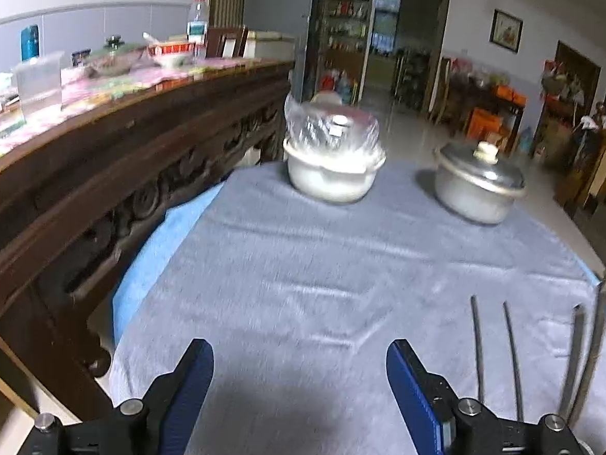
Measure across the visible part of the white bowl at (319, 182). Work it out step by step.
Actual size ~ 14.9 cm
Edge pixels: (287, 167), (372, 184)
Apparent size = sqrt((372 - 287)**2 + (184 - 167)**2) = 87 px
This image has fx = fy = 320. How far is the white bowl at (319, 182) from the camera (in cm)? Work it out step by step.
Distance = focal length * actual size / apparent size = 320 * 14.9 / 87 = 54.8 cm
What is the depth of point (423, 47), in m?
3.626
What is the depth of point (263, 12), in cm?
216.8
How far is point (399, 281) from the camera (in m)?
0.404
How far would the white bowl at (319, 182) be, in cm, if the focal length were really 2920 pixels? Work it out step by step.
Distance = focal length * actual size / apparent size = 2920 * 14.9 / 87 = 500.1 cm
